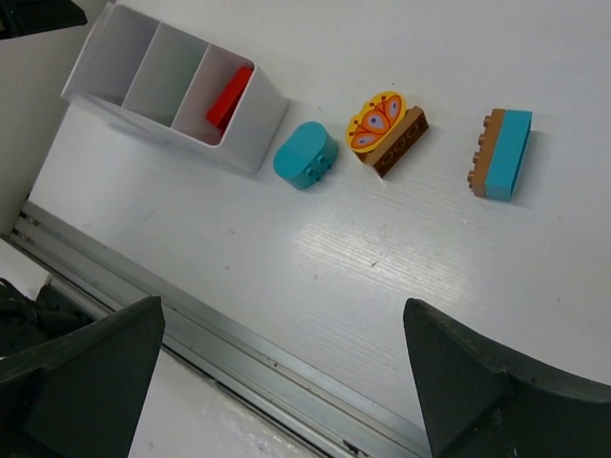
> Check this for me: is the teal oval lego seen at x=306, y=154 wider than 10 centimeters? (yes/no)
No.
> Someone wants to drag the brown lego seen at x=488, y=138 to the teal oval lego seen at x=306, y=154. Do they drag it right or left in the picture?
Left.
